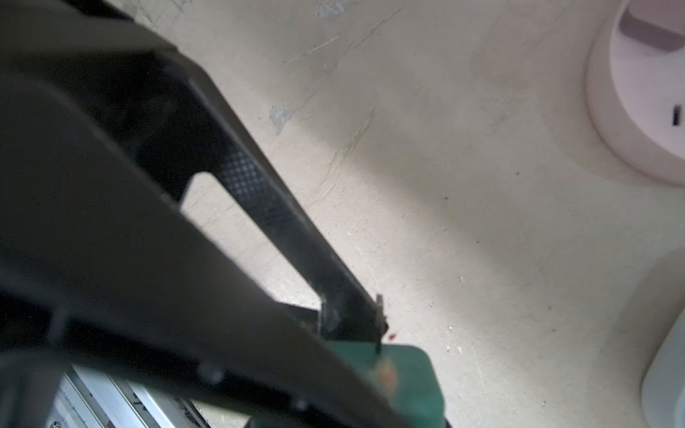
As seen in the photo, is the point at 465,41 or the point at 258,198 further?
the point at 465,41

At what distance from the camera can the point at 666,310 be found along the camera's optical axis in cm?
16.7

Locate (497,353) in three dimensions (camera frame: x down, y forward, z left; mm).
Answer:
(70, 185, -82)

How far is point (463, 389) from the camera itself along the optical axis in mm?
188

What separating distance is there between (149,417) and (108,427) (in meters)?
0.04

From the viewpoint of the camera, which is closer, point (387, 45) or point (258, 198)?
point (258, 198)

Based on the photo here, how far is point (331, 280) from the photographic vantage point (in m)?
0.09

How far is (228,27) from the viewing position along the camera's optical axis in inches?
10.02

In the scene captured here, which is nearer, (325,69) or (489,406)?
(489,406)

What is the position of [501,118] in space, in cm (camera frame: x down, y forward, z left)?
(-4.8, 19.7, -8.6)

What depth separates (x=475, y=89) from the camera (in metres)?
0.20

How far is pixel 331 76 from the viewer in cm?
22.9

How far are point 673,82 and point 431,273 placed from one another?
0.13m

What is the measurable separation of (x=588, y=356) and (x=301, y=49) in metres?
0.23

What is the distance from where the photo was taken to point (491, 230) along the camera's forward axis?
192 mm

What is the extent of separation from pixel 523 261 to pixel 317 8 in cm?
18.9

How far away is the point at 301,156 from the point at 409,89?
0.07 m

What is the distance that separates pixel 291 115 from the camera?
23.4 centimetres

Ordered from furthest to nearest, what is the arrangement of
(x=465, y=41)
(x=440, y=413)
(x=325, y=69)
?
(x=325, y=69), (x=465, y=41), (x=440, y=413)

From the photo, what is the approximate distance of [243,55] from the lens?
0.818 ft

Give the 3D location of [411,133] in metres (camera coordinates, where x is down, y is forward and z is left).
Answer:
(-0.043, 0.211, -0.040)

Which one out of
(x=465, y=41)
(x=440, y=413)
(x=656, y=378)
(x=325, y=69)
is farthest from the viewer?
(x=325, y=69)

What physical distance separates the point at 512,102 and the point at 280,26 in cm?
15.1
